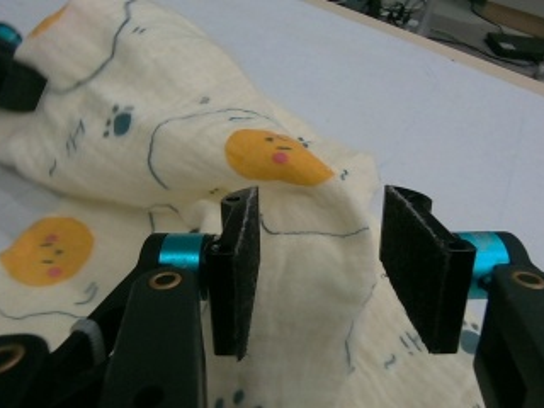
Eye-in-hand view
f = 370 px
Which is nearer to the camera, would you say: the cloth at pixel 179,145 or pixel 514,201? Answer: The cloth at pixel 179,145.
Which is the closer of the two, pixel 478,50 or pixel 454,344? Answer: Pixel 454,344.
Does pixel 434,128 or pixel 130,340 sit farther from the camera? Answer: Pixel 434,128.
